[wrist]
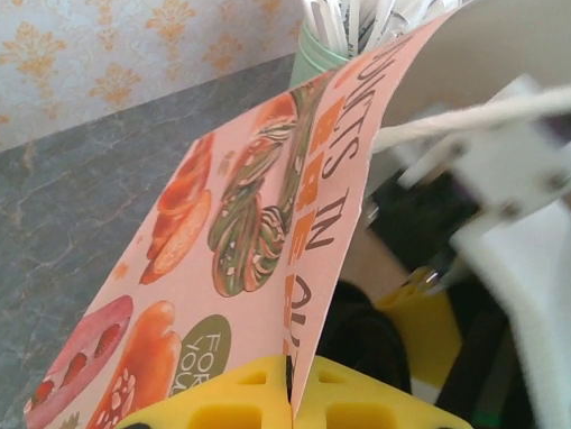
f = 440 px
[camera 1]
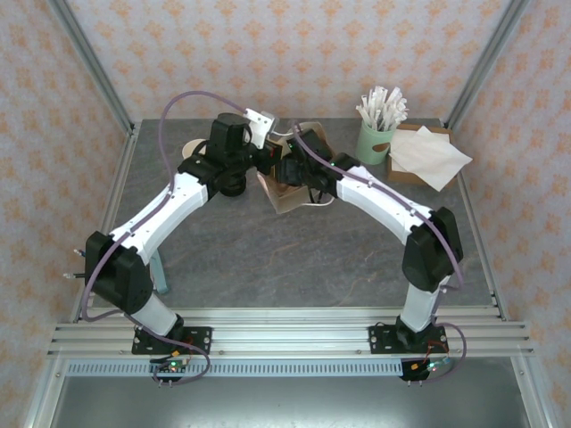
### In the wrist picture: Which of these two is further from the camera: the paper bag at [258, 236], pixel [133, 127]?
pixel [133, 127]

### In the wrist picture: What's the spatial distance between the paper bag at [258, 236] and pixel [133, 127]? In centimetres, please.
approx. 41 cm

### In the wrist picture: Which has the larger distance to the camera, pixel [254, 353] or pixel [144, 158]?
pixel [144, 158]

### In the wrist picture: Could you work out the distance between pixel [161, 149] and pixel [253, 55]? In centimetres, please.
approx. 20 cm

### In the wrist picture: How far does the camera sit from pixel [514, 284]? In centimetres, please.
approx. 9 cm

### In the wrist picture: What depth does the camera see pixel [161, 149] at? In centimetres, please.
approx. 49 cm

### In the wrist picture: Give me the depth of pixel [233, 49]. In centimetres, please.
approx. 56 cm

